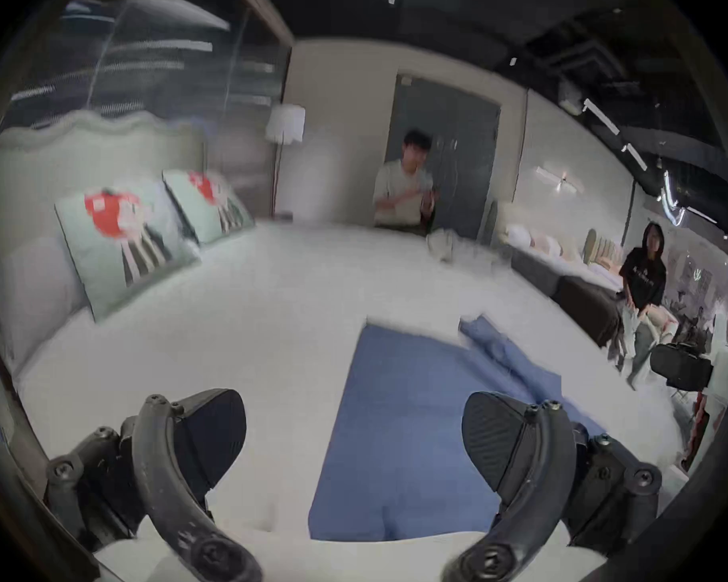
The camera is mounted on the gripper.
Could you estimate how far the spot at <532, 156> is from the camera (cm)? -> About 230.2 cm.
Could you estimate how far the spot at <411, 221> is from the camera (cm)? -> About 161.9 cm.
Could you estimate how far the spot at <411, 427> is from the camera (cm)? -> About 27.6 cm.
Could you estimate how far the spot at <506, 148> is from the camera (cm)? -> About 230.9 cm.
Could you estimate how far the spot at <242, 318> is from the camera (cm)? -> About 43.7 cm.
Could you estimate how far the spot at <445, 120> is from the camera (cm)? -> About 221.0 cm.
